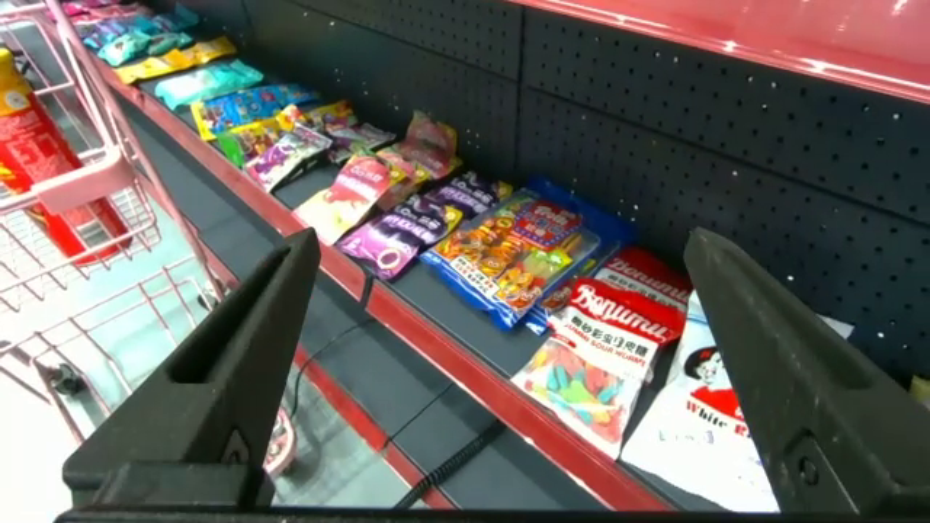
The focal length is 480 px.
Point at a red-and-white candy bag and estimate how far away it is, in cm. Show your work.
Pixel: (586, 371)
Edges: (550, 335), (641, 381)
Apparent size = √((641 − 550)² + (381 − 335)²) = 102 px
Physical size ≈ 10.2 cm
Distance = focal length × physical size ÷ apparent size = 480 × 10.2 ÷ 102 = 48.0 cm
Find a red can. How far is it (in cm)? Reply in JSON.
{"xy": [37, 154], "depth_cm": 45.0}
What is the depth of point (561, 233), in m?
0.639
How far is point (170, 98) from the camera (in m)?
1.004
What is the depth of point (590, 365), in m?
0.506
